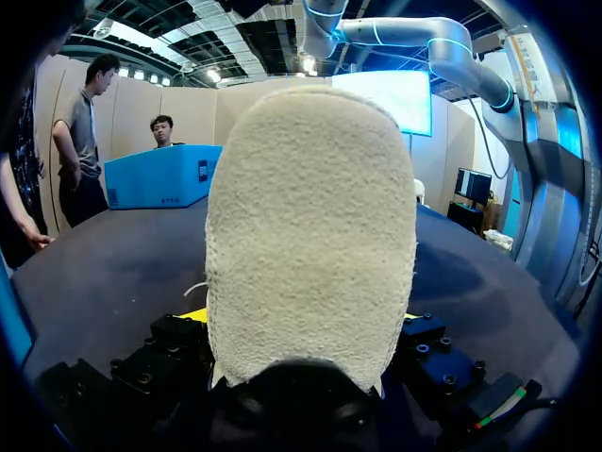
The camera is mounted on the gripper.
nearer the camera? point <183, 272> or point <214, 125>
Answer in JSON. Answer: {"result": "point <183, 272>"}
How far is point <183, 272> away from point <214, 125>? Measure in centimeters. Answer in JSON. Answer: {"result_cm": 280.1}
Camera-to-point <307, 292> range? Measure in centimeters. Answer in JSON. Answer: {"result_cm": 4.8}
how far away is point <351, 242> from the camera in this shot
Measure in centimeters. Answer in JSON. Answer: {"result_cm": 4.9}
How far does point <190, 83> lie from the point of view of this shot? Measure in centimeters. Answer in JSON. Answer: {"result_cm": 343.7}
Looking at this photo, is point <442, 190> farther from the camera than point <167, 241>? Answer in JSON. Answer: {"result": true}
